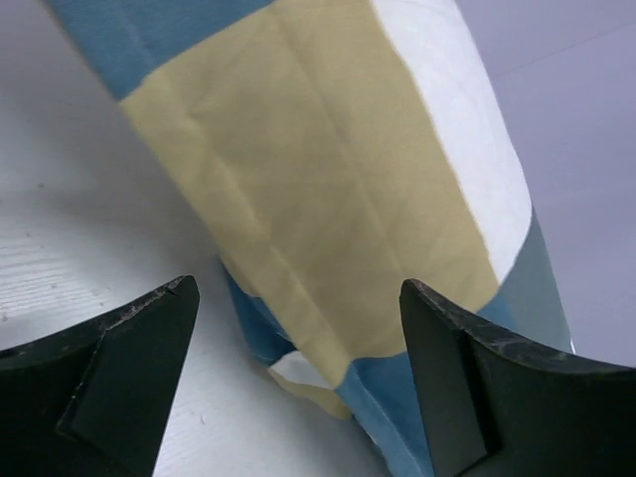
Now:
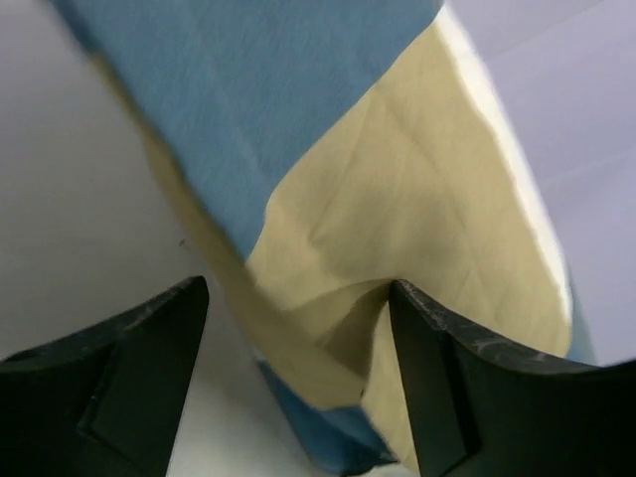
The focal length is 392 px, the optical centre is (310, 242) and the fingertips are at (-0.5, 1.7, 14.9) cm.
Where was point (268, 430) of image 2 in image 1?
[217, 311]
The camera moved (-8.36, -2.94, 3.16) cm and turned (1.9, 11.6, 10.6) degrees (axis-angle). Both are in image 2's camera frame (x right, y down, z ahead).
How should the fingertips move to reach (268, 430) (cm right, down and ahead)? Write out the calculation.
In image 1: (217, 311)
Lens distortion: small
Corrected for the turn = (217, 311) rotated by (-1.9, -11.6, -10.6) degrees = (144, 355)
Disparity in x = 144 - 268 = -124 px
Pixels from centre = 144 - 310 = -166 px
Depth = (focal length × move right - pixels from centre × move ahead) / disparity = (392 × (-8.36) - (-166) × 3.16) / (-124) = (-3277.12 - (-524.56)) / (-124) = -2752.56 / (-124) = 22.2 cm
Right of the camera = (x - centre x) × depth / focal length = (268 - 310) × 22.2 / 392 = -2.4 cm
Down from the camera = (y - centre y) × depth / focal length = (430 - 242) × 22.2 / 392 = 10.6 cm
From the fingertips = (right, down, depth) - fingertips = (-2.4, 10.6, 22.2) - (-0.5, 1.7, 14.9) = (-1.9, 8.9, 7.3) cm
Would the fingertips close on that exact spot? no
